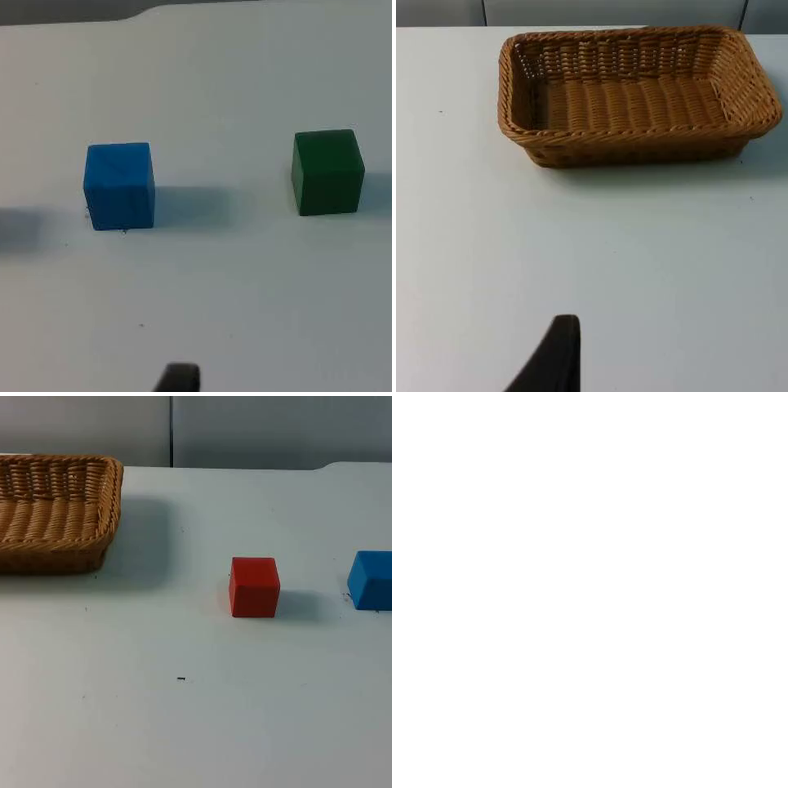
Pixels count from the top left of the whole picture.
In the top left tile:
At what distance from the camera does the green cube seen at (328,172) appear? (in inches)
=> About 19.2 inches from the camera.
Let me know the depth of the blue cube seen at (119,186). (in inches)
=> I'd say 18.9 inches.
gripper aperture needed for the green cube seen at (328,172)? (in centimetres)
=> Probably around 6.2 centimetres.
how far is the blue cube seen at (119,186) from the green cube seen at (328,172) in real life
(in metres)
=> approx 0.161 metres
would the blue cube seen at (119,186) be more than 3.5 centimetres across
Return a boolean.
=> True
